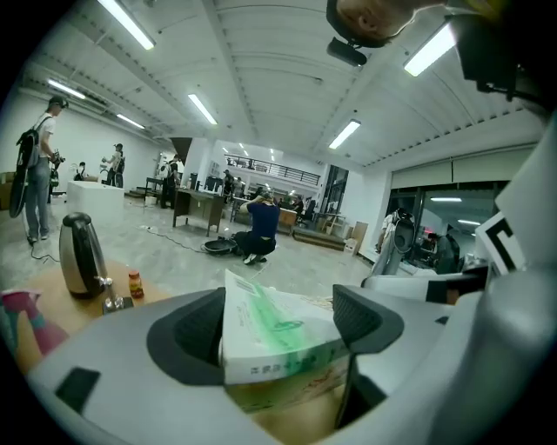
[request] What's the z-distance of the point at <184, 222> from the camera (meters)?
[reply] Roughly 2.50 m from the viewpoint.
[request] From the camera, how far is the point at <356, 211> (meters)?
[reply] Depth: 3.89 m.
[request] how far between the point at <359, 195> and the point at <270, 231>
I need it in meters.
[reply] I'd say 3.75 m.
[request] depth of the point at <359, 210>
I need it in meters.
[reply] It's 3.72 m away.
